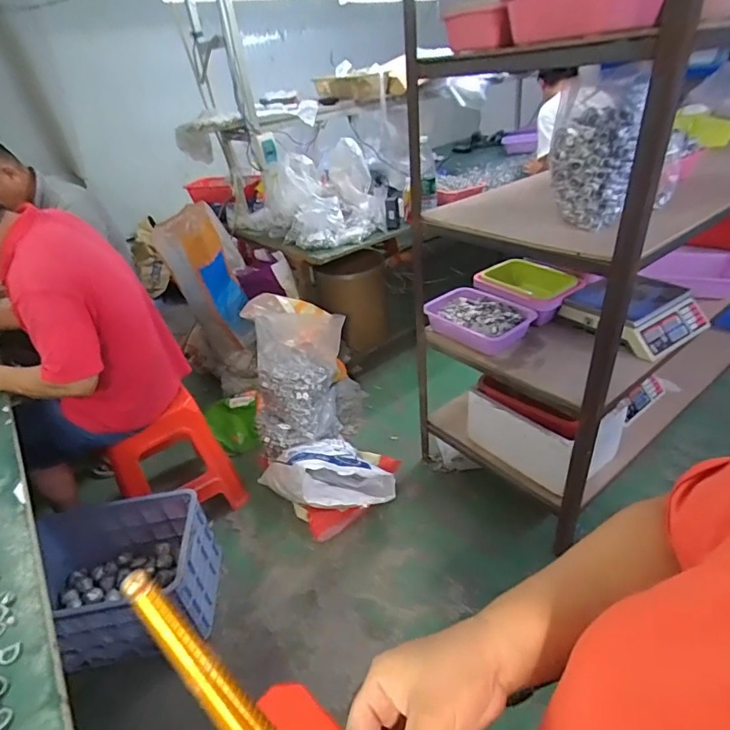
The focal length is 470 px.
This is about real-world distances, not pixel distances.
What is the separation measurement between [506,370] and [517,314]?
17.9cm

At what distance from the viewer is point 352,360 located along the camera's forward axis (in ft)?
7.338

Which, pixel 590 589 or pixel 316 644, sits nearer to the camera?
pixel 590 589

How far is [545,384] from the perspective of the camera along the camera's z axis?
1164mm

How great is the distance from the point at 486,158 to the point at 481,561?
1.795m

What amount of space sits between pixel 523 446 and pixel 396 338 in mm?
950

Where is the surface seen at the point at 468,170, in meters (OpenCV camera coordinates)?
(0.496, -0.934, 2.243)

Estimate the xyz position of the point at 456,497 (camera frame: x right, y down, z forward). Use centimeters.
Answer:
(31.3, 45.5, 160.8)

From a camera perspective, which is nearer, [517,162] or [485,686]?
[485,686]

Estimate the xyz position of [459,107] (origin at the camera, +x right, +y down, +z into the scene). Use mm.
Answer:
(393, -1071, 1948)

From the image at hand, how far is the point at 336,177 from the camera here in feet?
6.680

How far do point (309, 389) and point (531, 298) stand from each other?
0.805 meters

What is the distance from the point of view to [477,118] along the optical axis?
2166 mm

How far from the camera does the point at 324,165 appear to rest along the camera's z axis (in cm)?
242.6

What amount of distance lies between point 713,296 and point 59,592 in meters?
2.113

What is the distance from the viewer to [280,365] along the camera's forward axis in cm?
173.1

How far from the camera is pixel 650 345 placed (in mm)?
1157

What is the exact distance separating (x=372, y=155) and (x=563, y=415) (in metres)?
1.668

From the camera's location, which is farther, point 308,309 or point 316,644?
point 308,309

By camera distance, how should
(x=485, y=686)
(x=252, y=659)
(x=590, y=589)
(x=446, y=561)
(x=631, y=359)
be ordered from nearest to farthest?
(x=485, y=686)
(x=590, y=589)
(x=631, y=359)
(x=252, y=659)
(x=446, y=561)

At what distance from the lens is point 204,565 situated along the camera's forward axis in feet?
4.643

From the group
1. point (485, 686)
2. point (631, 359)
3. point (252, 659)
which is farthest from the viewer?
point (252, 659)

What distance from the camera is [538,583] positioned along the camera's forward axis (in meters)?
0.330
